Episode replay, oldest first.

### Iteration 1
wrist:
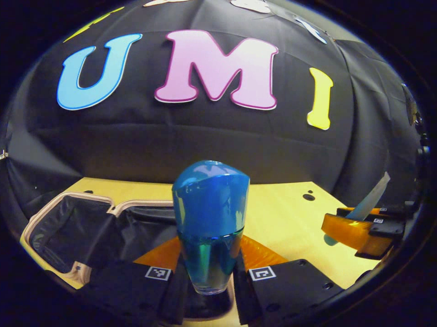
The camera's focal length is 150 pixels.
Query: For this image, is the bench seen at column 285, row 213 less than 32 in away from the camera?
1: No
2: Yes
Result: 2: Yes
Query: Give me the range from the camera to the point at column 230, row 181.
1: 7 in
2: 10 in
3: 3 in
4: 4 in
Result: 3: 3 in
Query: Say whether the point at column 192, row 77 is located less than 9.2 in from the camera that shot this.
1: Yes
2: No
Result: 2: No

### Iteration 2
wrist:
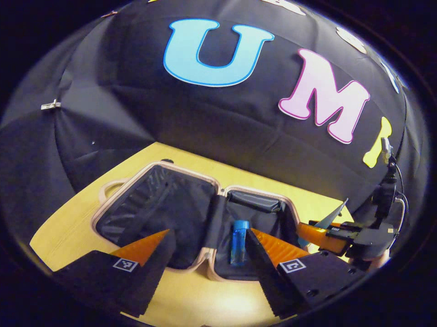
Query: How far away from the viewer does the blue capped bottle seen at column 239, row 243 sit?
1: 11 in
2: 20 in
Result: 1: 11 in
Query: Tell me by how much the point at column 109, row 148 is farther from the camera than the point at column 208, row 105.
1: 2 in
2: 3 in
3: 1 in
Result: 2: 3 in

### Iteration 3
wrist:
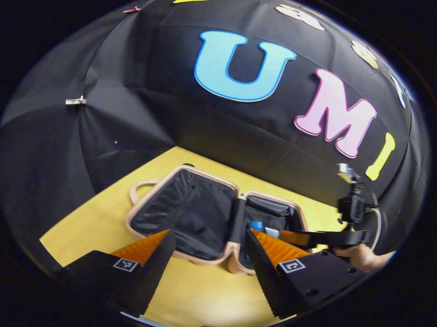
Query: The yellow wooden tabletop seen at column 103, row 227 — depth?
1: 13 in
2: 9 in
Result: 2: 9 in
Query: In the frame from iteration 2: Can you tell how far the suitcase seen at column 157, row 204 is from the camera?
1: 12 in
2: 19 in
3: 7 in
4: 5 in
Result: 1: 12 in
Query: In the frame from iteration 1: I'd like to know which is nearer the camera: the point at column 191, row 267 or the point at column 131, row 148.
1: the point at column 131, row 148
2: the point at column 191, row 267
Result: 2: the point at column 191, row 267
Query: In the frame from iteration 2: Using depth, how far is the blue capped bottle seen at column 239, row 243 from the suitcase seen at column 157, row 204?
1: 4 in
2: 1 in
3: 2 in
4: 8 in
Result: 4: 8 in
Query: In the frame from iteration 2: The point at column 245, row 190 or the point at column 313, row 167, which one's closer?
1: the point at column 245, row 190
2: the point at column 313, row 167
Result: 1: the point at column 245, row 190
